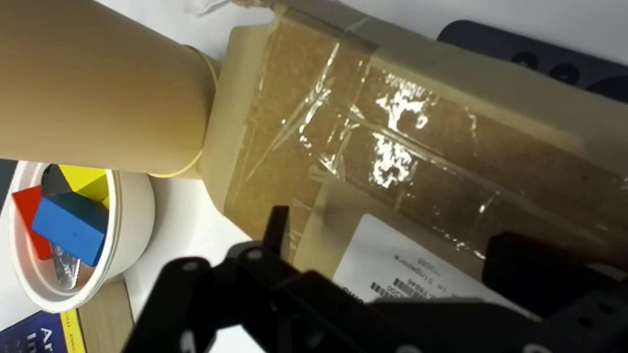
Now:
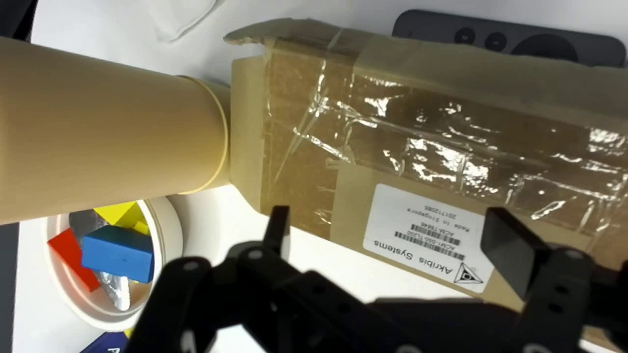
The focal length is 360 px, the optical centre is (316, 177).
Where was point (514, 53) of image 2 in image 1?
[587, 89]
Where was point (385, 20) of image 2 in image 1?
[429, 27]
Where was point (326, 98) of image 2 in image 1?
[329, 89]
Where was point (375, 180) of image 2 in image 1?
[363, 207]
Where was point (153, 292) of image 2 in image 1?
on the gripper
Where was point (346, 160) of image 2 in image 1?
[334, 174]
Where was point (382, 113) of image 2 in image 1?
[393, 123]
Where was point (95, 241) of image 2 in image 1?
[52, 205]
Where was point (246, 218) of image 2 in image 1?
[223, 222]
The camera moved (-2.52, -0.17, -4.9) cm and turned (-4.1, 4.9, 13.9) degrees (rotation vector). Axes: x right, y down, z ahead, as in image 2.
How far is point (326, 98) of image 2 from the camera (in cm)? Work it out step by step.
In image 1: (329, 89)
Lens distortion: small
With the camera's turn undone = (329, 89) rotated by (4.1, -4.9, -13.9) degrees = (273, 64)
Disparity in x = 273 - 326 = -53 px
Pixels from centre = 273 - 316 = -43 px
Depth = (focal length × move right - pixels from centre × move ahead) / disparity = (360 × (-2.52) - (-43) × (-4.9)) / (-53) = (-907.2 - 210.7) / (-53) = -1117.9 / (-53) = 21.1 cm
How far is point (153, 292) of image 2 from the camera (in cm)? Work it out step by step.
In image 1: it moves with the camera, so can't triangulate
Depth by eye ≈ 9.6 cm
